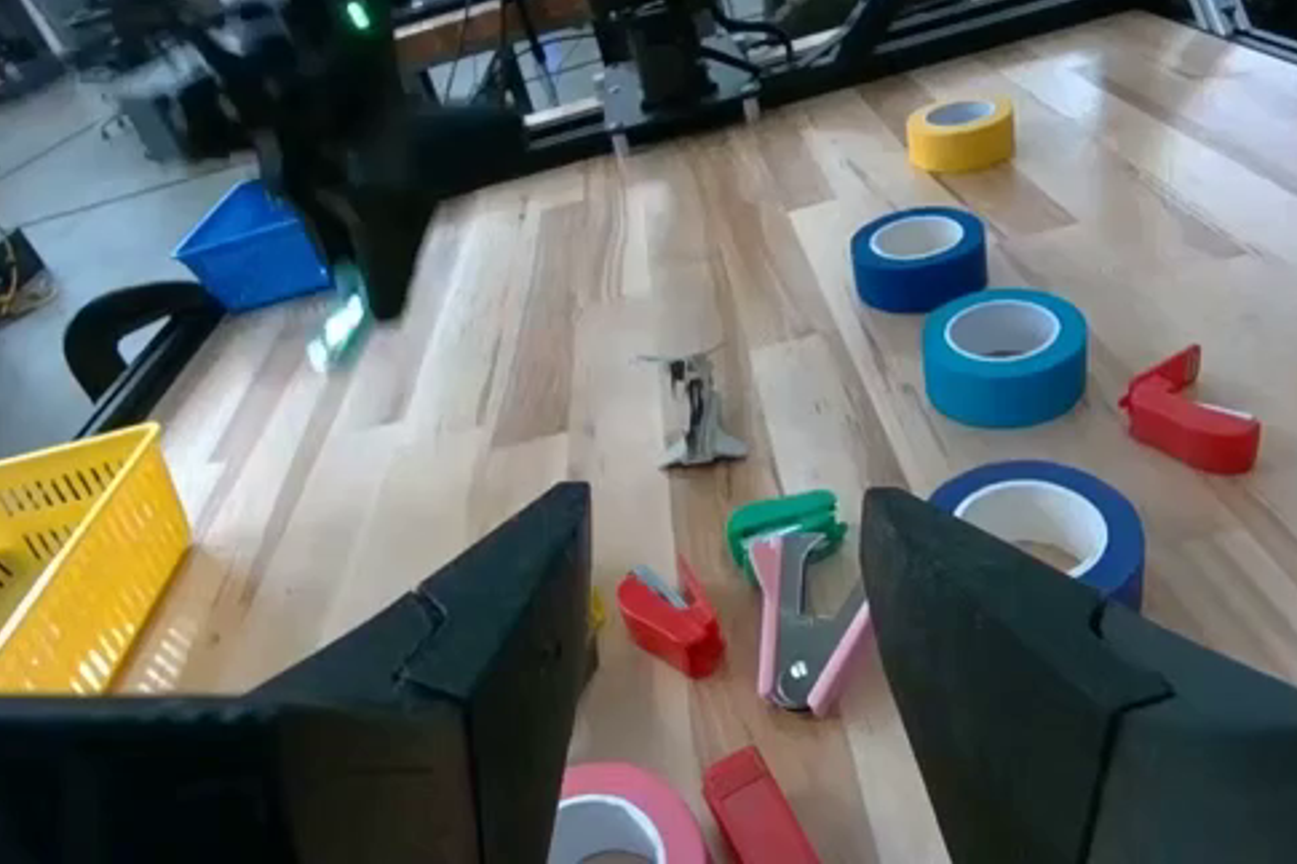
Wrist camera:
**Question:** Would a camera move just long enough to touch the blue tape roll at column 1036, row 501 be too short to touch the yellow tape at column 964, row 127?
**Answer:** yes

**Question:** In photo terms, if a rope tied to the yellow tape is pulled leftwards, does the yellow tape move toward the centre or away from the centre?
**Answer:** toward the centre

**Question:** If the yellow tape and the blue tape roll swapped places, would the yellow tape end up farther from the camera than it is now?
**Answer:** no

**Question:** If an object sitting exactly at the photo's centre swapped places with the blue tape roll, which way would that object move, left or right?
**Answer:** right

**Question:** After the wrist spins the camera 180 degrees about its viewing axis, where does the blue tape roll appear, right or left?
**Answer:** left

